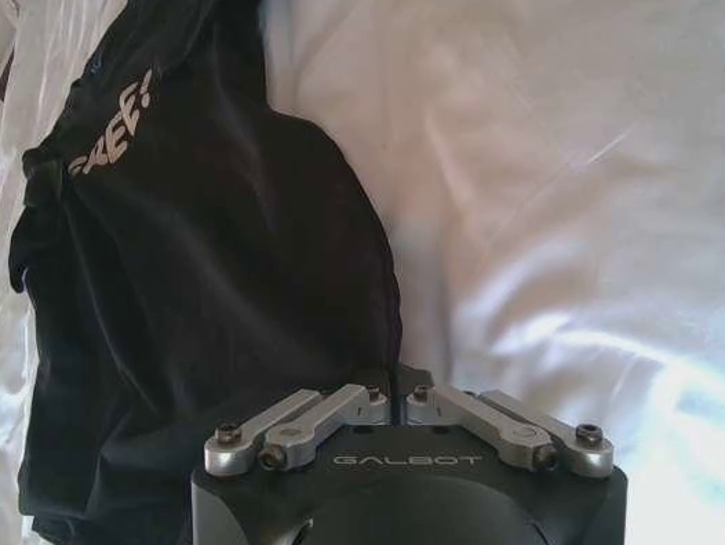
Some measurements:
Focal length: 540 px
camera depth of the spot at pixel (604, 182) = 20.2 cm
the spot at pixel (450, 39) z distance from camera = 27.3 cm
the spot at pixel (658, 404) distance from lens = 18.1 cm
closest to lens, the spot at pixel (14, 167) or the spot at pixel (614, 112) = the spot at pixel (614, 112)
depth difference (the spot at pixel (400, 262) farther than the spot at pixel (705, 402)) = 9.5 cm
